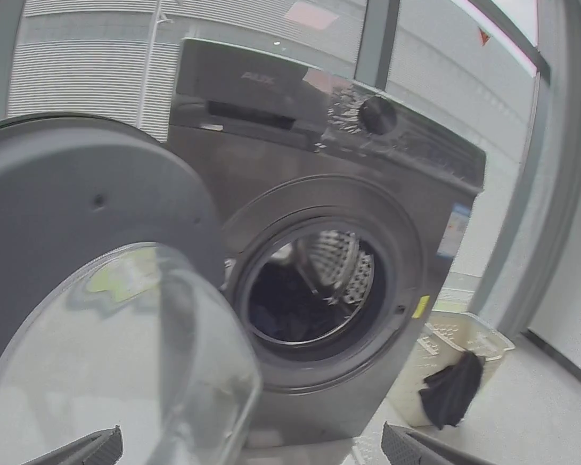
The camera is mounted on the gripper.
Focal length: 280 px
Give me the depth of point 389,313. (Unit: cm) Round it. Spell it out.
fifty-six centimetres
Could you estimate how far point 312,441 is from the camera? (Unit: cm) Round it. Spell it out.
sixty-three centimetres
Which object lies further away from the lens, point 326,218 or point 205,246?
point 326,218
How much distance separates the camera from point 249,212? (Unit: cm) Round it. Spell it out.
forty-one centimetres
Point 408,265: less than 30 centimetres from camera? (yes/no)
no
